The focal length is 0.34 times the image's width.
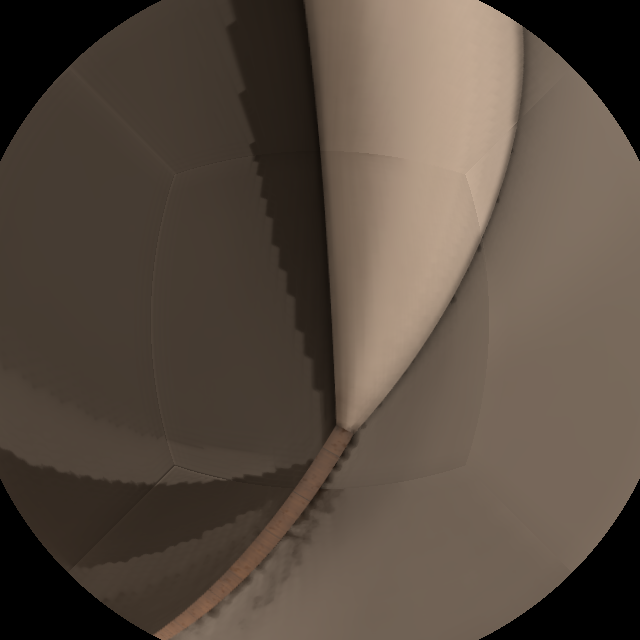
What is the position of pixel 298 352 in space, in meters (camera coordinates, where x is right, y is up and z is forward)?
(-0.020, -0.030, 0.194)

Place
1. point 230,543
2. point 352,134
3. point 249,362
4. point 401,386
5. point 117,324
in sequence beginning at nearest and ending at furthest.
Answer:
point 117,324 → point 352,134 → point 249,362 → point 401,386 → point 230,543

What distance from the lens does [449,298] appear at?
0.430 feet

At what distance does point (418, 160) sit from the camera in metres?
0.078

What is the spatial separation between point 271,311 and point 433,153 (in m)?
0.127

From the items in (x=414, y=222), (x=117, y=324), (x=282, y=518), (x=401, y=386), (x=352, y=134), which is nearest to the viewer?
(x=117, y=324)

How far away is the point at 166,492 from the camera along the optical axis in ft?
0.280

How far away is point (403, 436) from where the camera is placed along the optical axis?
0.305ft

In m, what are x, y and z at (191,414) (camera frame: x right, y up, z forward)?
(-0.070, -0.052, 0.095)

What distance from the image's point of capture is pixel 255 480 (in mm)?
239

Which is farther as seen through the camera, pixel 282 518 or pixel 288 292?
pixel 282 518

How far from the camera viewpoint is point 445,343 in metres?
0.102

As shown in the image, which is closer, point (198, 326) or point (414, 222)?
point (198, 326)

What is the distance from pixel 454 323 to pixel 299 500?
112.5cm

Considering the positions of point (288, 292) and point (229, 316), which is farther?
point (288, 292)

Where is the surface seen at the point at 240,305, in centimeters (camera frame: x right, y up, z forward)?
(-4.0, 0.7, 10.3)

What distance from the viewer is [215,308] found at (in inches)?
3.50

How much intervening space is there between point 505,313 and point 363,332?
18.4cm

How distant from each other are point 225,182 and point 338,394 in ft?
1.594

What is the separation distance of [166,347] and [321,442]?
0.854 metres

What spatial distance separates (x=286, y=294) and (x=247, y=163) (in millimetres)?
85

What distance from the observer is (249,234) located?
0.291ft

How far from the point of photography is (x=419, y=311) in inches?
6.20
